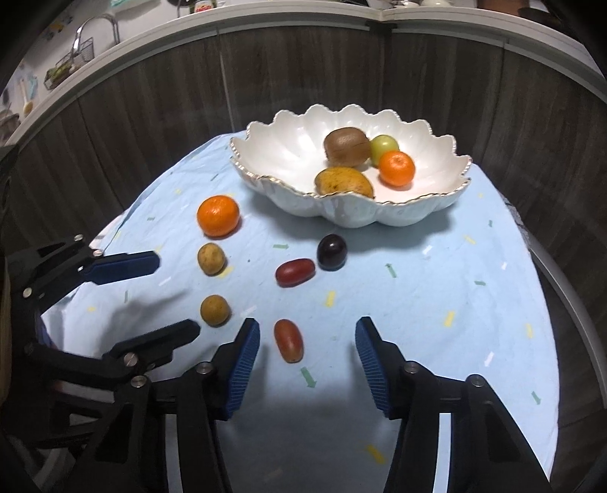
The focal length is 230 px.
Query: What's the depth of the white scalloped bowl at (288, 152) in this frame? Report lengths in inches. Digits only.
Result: 12.7
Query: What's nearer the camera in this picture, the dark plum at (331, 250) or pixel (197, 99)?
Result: dark plum at (331, 250)
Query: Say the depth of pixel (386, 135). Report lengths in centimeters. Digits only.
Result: 27.4
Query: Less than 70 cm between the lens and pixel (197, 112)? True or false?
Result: true
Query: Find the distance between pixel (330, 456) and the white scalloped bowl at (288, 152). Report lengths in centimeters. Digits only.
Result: 35.7
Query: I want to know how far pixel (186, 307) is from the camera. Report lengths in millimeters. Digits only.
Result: 178
